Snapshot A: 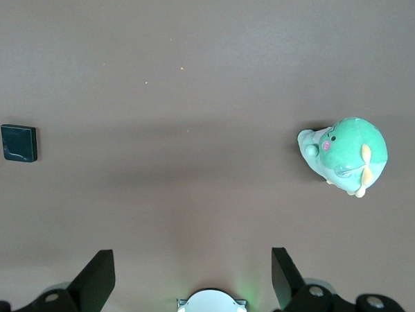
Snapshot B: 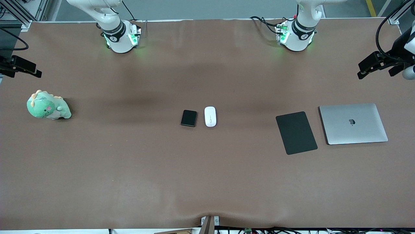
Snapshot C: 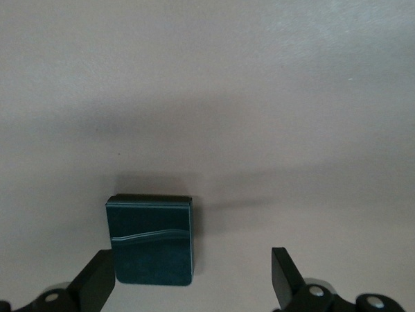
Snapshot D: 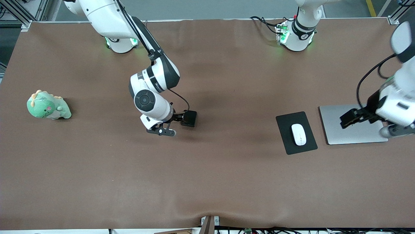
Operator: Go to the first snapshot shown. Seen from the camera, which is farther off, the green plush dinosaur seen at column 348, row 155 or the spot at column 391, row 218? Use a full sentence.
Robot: Out of the green plush dinosaur seen at column 348, row 155 and the spot at column 391, row 218, the one further from the camera is the spot at column 391, row 218.
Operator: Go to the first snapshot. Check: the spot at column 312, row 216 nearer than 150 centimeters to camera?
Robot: Yes.
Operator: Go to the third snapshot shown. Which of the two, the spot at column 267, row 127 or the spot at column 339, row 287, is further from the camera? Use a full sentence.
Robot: Ranking the spot at column 267, row 127 and the spot at column 339, row 287 by depth, the farther comes out as the spot at column 339, row 287.
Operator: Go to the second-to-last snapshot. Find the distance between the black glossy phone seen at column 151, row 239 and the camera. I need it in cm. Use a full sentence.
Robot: Judging by eye, the black glossy phone seen at column 151, row 239 is 22.0 centimeters from the camera.
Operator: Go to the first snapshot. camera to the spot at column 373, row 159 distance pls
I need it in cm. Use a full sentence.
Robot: The distance between the lens and the spot at column 373, row 159 is 40.7 centimeters.
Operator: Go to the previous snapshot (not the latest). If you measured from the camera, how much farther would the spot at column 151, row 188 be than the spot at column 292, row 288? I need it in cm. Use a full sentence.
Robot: Relative to the spot at column 292, row 288, the spot at column 151, row 188 is further back by 11.7 centimeters.
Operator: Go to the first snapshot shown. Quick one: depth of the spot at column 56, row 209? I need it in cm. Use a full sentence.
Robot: The range from the camera to the spot at column 56, row 209 is 67.8 centimeters.
